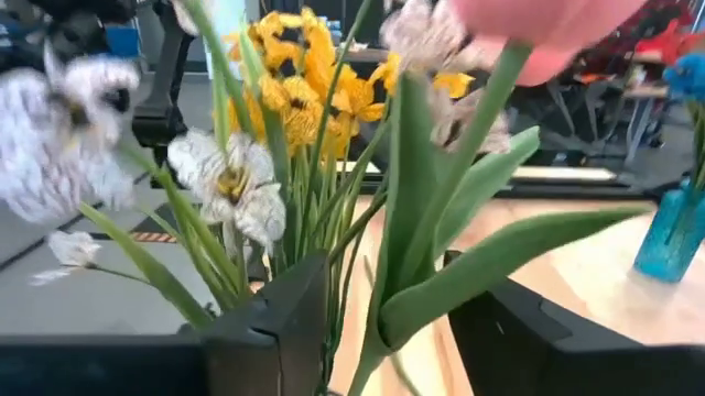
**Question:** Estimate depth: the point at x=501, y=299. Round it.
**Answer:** 7 cm from the camera.

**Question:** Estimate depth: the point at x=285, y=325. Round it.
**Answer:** 6 cm from the camera.

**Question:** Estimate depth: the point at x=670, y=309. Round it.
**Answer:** 43 cm from the camera.

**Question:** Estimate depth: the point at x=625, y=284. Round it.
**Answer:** 48 cm from the camera.

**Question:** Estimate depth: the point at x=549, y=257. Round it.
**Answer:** 53 cm from the camera.

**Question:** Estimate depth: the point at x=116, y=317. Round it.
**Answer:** 148 cm from the camera.

